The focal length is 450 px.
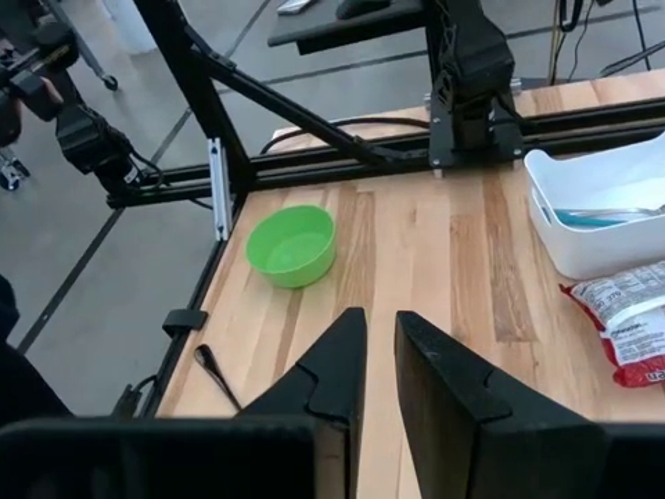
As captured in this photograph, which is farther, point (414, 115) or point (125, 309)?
point (125, 309)

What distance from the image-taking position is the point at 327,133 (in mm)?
641

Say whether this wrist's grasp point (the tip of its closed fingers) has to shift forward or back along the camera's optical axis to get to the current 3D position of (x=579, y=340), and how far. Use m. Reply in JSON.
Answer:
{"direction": "forward", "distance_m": 0.312}

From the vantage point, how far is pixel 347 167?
692 mm

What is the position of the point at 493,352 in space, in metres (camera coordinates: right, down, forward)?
(0.159, 0.102, 0.437)

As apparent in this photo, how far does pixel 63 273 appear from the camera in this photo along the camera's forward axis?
7.319 ft

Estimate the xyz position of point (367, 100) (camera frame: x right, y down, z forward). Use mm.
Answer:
(202, -844, 2540)

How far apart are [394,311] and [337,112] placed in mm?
2209

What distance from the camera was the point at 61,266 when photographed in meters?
2.273

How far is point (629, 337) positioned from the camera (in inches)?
14.73

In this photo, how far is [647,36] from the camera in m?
2.285

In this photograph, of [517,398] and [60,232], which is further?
[60,232]

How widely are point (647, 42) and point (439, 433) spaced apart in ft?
9.551

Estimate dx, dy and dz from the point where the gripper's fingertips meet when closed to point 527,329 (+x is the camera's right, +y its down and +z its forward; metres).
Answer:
(0.183, 0.061, 0.335)

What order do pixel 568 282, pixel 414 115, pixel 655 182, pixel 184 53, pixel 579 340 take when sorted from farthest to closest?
pixel 414 115
pixel 184 53
pixel 655 182
pixel 568 282
pixel 579 340

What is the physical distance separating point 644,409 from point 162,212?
2.328m

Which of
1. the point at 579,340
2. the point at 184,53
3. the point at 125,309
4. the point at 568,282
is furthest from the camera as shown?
the point at 125,309

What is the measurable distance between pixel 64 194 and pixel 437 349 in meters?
3.226

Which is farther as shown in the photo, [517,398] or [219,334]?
[219,334]

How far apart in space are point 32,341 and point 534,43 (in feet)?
9.706

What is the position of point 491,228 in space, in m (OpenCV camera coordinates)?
(0.196, -0.026, 0.547)

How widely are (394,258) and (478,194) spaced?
149 millimetres

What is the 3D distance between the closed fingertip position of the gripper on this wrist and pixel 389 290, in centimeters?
42.1

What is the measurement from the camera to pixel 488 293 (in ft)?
1.590

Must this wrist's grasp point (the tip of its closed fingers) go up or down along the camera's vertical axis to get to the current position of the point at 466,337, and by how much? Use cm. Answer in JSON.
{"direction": "down", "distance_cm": 7.1}

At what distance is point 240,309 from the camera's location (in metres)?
0.570

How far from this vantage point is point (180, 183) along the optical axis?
0.802 m
